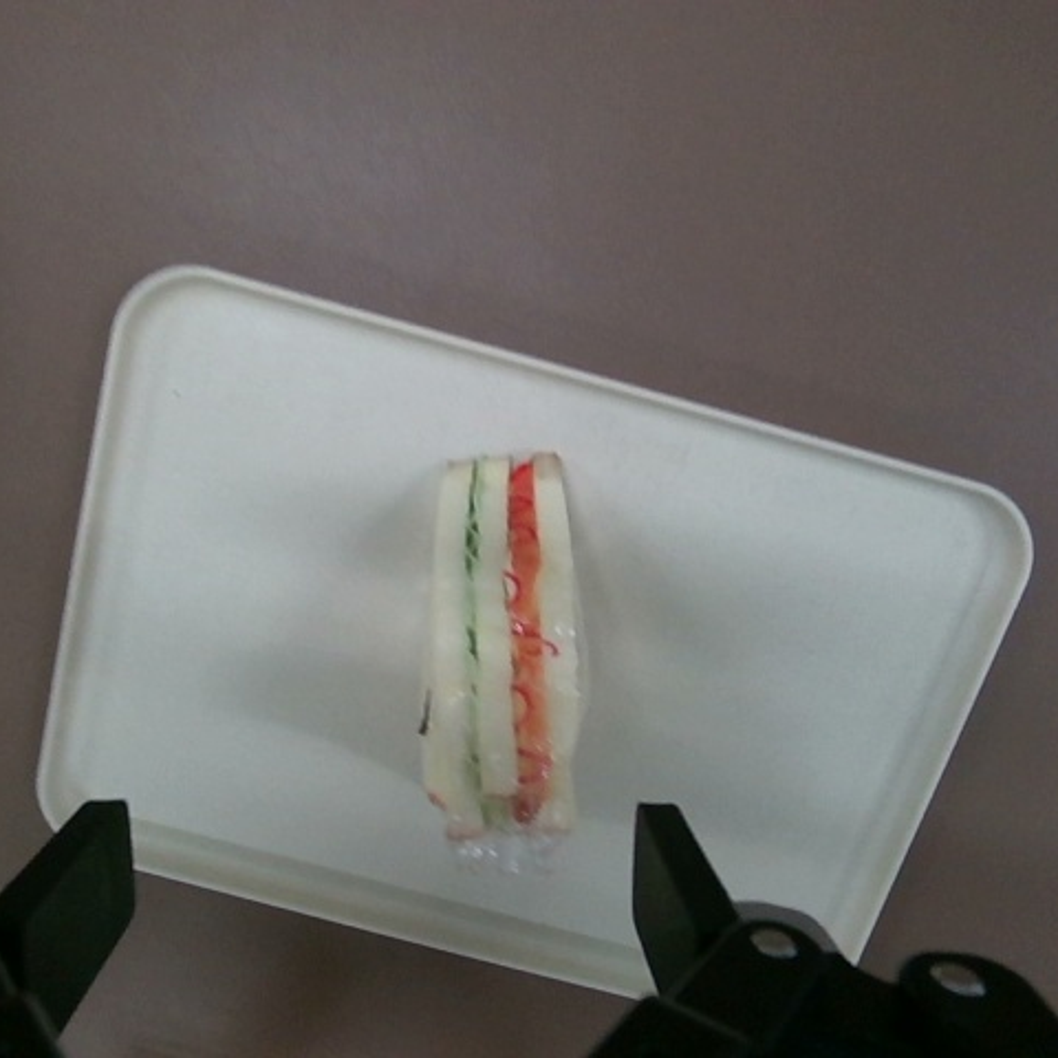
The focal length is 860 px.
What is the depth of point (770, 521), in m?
0.35
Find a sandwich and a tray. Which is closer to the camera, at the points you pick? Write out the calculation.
Sandwich: pixel (510, 653), depth ≈ 30.1 cm
Tray: pixel (250, 554), depth ≈ 36.2 cm
Compare the depths: 30.1 < 36.2
Closer to the camera: sandwich
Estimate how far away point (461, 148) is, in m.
0.33
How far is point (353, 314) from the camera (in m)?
0.34
